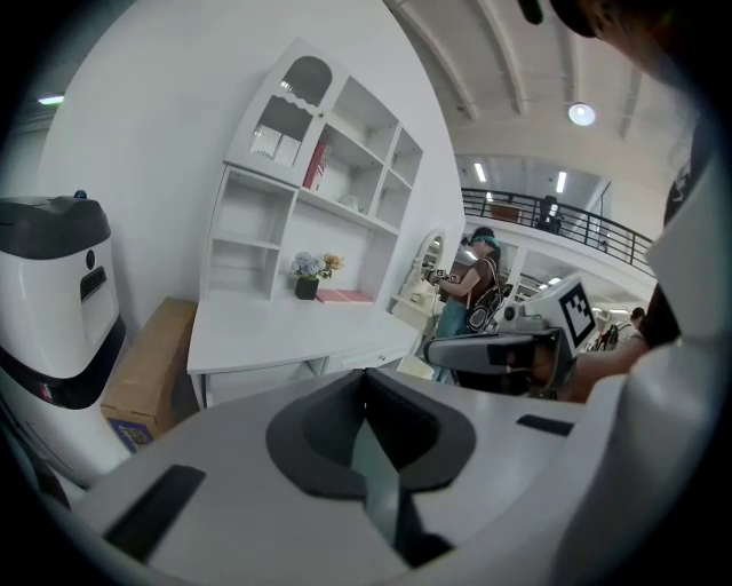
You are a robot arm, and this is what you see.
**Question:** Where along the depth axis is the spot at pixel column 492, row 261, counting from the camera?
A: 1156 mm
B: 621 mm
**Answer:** A

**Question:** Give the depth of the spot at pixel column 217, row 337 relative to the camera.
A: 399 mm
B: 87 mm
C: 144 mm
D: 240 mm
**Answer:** A

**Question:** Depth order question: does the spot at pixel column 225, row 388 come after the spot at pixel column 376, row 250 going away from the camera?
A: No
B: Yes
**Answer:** A

